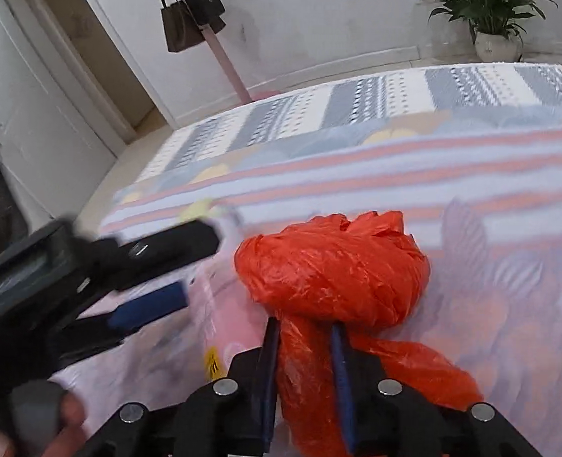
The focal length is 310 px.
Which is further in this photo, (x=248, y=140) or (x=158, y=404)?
(x=248, y=140)

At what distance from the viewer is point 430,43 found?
1175 millimetres

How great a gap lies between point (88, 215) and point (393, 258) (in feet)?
6.844

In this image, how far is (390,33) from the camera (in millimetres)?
1205

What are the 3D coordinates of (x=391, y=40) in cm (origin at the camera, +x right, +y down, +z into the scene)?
(50.8, -93.3, 123.0)

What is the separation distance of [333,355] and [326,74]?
1.620 meters

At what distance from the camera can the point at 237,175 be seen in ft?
1.008

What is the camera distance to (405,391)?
0.225ft

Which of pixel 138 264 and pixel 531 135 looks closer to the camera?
pixel 138 264

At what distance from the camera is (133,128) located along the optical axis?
2714mm

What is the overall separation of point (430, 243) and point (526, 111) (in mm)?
188

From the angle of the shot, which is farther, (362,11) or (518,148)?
(362,11)

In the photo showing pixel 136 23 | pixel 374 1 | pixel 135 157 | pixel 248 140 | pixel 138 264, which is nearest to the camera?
pixel 138 264

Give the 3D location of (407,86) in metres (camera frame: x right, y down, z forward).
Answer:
(0.142, -0.168, 0.309)

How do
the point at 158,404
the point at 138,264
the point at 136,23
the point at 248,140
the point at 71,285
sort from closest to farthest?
1. the point at 71,285
2. the point at 138,264
3. the point at 158,404
4. the point at 248,140
5. the point at 136,23

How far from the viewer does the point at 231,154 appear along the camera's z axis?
0.350m

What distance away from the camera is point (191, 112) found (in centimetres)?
182.3

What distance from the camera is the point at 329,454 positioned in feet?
0.295

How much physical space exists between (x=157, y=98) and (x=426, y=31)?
5.306 feet

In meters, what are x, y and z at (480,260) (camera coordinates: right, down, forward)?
(0.110, 0.016, 0.144)

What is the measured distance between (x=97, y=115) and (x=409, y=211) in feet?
8.868

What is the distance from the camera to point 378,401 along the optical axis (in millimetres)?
67

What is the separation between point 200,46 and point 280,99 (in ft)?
4.614
